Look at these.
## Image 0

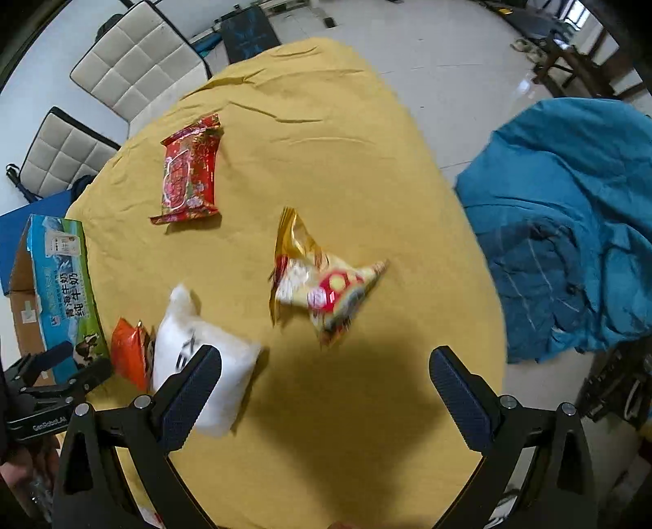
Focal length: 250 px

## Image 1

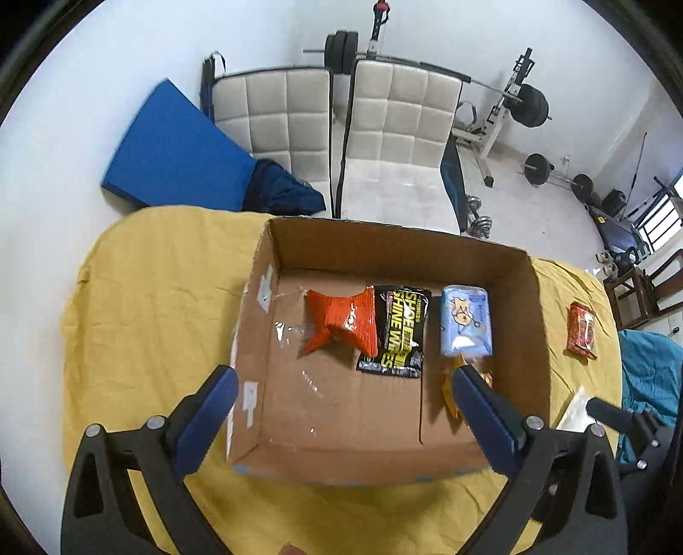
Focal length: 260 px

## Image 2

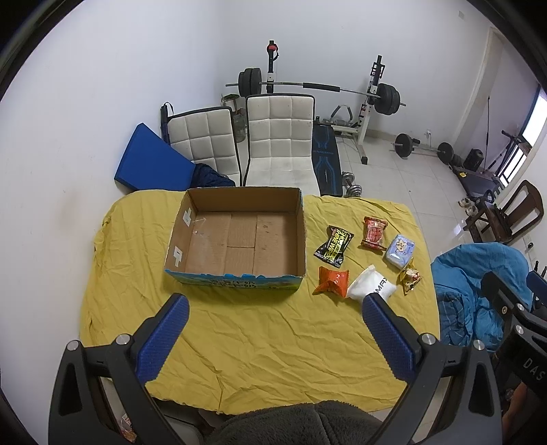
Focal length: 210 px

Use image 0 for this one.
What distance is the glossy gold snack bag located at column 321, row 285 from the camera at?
15 centimetres.
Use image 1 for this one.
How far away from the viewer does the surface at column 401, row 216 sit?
Somewhere near 83 centimetres.
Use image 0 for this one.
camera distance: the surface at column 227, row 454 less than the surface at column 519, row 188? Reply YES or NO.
YES
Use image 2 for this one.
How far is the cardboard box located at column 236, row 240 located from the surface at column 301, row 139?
That's roughly 89 centimetres.
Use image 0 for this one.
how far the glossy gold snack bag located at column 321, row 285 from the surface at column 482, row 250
About 43 centimetres, straight-line.
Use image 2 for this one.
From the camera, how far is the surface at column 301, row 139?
Looks like 120 centimetres.
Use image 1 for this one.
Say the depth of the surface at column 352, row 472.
The depth is 20 centimetres.
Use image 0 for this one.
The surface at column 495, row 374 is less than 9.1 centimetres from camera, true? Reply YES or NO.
NO
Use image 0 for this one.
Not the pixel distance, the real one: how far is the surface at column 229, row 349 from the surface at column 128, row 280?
~19 centimetres
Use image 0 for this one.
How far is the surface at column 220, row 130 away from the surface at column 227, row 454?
About 36 centimetres apart.
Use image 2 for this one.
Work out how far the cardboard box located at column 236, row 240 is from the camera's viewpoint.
About 61 centimetres.
